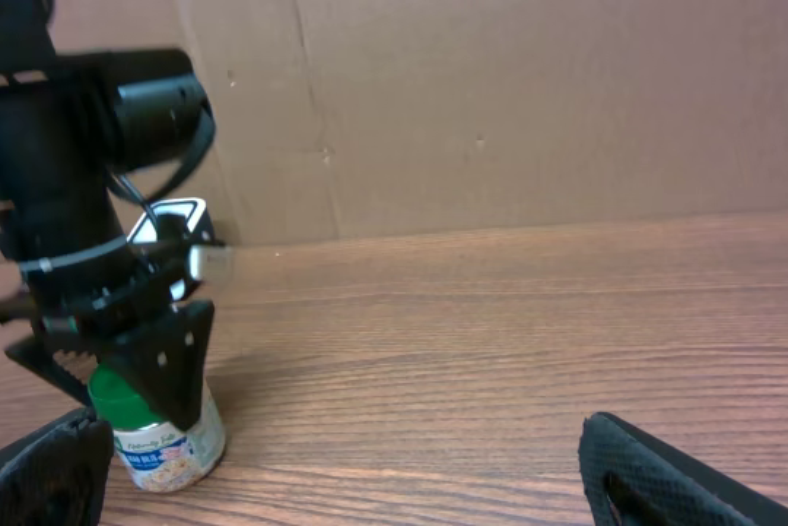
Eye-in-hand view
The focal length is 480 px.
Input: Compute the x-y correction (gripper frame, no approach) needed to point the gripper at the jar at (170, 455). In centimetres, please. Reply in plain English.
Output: To center the jar at (170, 455) on the tool axis, the gripper moves 11.6 cm left and 16.1 cm down.
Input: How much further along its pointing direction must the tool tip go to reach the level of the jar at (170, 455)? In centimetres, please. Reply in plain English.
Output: The remaining forward travel before the fingers are even with the jar at (170, 455) is 14.4 cm.
